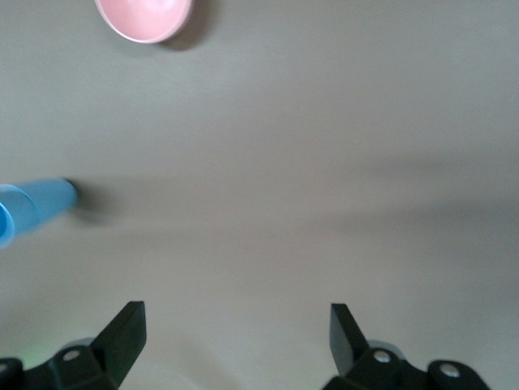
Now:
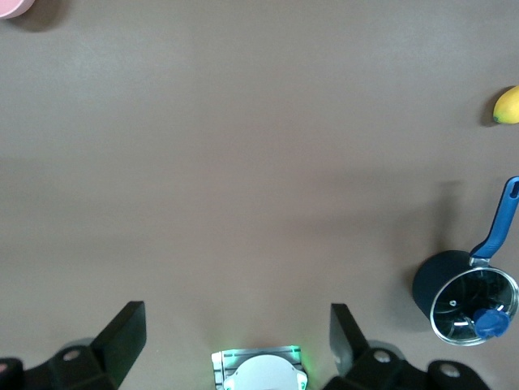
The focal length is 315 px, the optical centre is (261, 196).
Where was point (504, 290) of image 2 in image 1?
out of view
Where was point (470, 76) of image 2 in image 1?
out of view
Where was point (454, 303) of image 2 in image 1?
out of view
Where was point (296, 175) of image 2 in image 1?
[460, 194]
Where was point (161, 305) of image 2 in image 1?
[291, 331]
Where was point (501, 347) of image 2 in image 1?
out of view
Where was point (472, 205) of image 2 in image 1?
out of view
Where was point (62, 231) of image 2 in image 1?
[196, 250]
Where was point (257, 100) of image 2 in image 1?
[418, 107]
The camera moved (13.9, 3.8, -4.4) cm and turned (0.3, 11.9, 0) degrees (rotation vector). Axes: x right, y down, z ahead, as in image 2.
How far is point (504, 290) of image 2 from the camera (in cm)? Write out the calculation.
Match in image 1: out of view, so can't triangulate
Depth by eye ≈ 57.2 cm
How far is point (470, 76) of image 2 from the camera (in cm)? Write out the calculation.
Match in image 1: out of view, so can't triangulate
Depth by eye ≈ 55.1 cm
